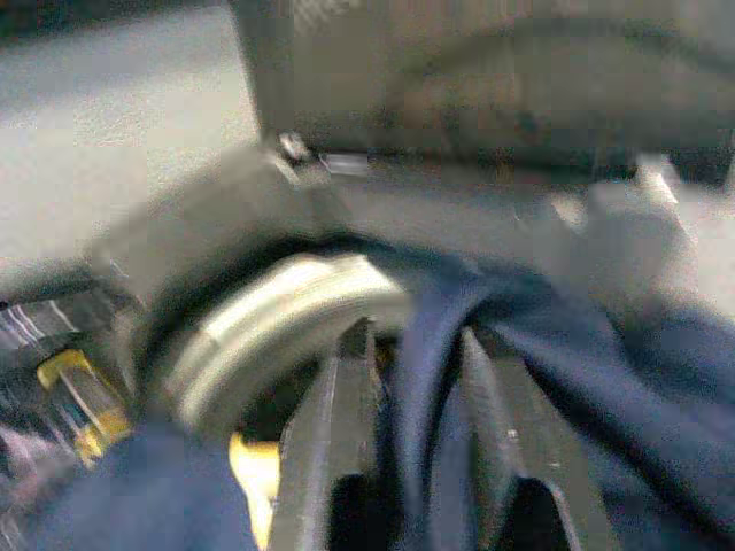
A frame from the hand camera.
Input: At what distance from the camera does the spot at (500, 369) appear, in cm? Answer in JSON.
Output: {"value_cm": 8.3}
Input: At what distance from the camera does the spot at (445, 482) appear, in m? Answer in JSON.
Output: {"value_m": 0.086}
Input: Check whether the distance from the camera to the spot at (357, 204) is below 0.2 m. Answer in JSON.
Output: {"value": false}
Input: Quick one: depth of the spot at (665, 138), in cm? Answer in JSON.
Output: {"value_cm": 26.4}
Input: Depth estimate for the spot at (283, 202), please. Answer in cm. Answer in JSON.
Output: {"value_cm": 48.9}
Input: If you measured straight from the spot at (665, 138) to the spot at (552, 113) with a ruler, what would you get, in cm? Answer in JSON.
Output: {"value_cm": 7.0}
